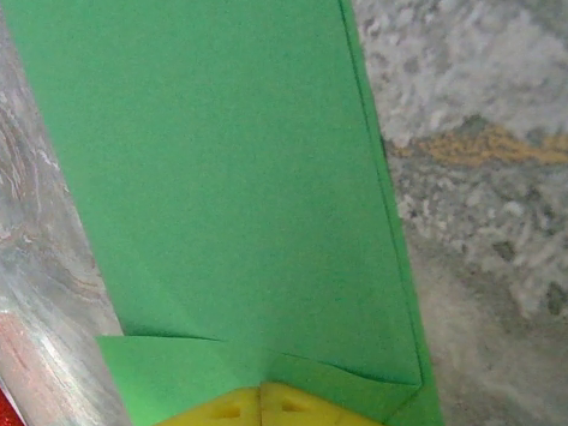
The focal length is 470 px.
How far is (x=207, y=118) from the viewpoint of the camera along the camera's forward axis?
0.264 feet

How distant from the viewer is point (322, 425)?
7.2 cm

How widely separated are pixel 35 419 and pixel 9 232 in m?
0.208

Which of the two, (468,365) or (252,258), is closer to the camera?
(468,365)

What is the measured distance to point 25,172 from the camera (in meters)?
0.167

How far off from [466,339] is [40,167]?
0.145 meters

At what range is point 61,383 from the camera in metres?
0.235

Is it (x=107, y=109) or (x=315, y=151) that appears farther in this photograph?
(x=107, y=109)

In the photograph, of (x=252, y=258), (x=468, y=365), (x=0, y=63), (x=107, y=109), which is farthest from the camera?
(x=0, y=63)

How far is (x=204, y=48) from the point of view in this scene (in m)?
0.076

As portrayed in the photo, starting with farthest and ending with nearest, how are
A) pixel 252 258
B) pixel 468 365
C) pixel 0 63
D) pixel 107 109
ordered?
pixel 0 63 → pixel 107 109 → pixel 252 258 → pixel 468 365

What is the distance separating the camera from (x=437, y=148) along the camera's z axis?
0.053 meters

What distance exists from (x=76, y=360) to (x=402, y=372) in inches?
6.86

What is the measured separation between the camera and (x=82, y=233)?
144 mm

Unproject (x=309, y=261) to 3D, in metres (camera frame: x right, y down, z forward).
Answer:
(0.004, 0.007, 0.073)

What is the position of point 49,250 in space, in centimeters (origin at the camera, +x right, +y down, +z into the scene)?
(-9.0, 1.4, 17.4)

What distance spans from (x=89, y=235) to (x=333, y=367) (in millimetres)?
91

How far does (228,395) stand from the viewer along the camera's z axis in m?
0.083

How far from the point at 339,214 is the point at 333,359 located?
0.084ft

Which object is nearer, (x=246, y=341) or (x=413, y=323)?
(x=413, y=323)

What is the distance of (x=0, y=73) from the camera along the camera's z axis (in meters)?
0.154

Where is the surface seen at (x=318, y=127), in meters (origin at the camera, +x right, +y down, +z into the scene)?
(0.005, -0.011, 0.064)
